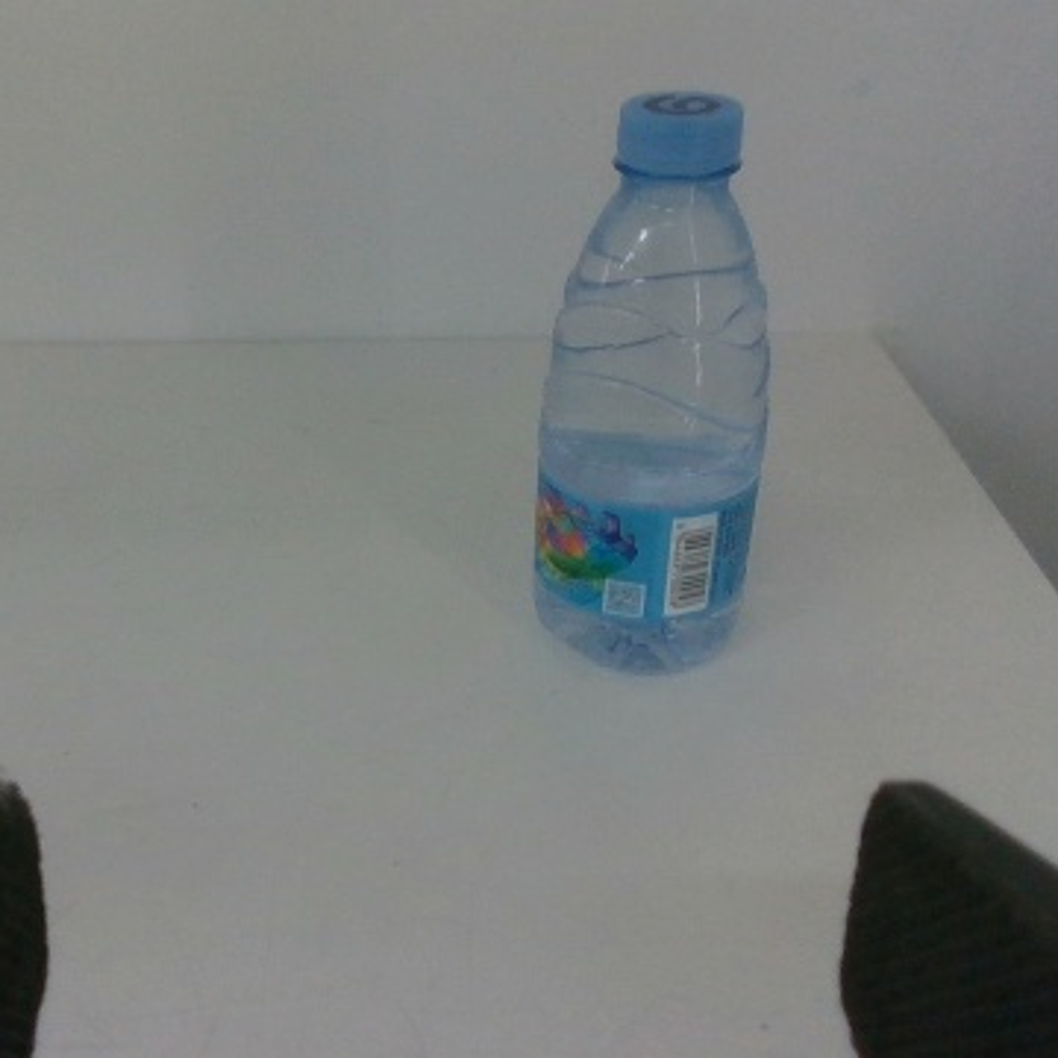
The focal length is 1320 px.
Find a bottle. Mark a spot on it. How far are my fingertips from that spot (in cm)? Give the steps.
Where the fingertips would meet: at (439, 895), depth ~ 11.9 cm
Bottle: at (653, 412), depth ~ 35.8 cm
Forward = object depth - fingertip depth = 35.8 - 11.9 = 23.9 cm
Right of the fingertips ~ 7.3 cm
Down from the fingertips ~ -6.6 cm
Distance = sqrt(forward**2 + right**2 + down**2) = sqrt(23.9**2 + 7.3**2 + (-6.6)**2) = 25.8 cm
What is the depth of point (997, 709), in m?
0.389
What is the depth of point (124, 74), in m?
0.565
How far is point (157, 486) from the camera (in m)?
0.515
